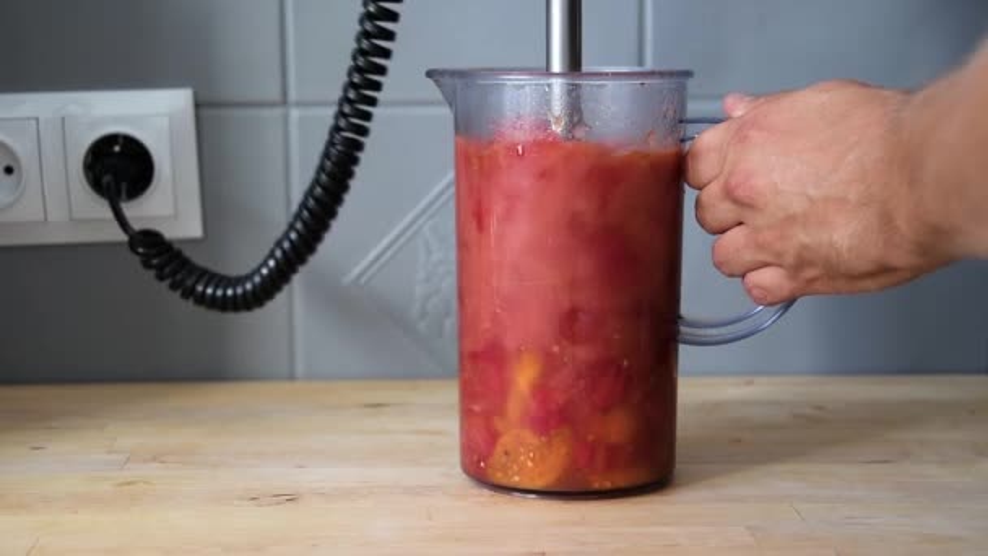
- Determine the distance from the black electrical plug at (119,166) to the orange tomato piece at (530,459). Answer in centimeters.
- Approx. 32.2 centimeters.
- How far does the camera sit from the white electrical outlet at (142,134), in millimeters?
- Approx. 1052 millimeters.
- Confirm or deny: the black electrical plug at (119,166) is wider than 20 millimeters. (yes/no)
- Yes.
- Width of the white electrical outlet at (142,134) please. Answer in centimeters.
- Approx. 5.8 centimeters.
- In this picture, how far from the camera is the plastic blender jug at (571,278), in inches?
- Approx. 32.7 inches.
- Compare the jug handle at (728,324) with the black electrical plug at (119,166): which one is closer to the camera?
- The jug handle.
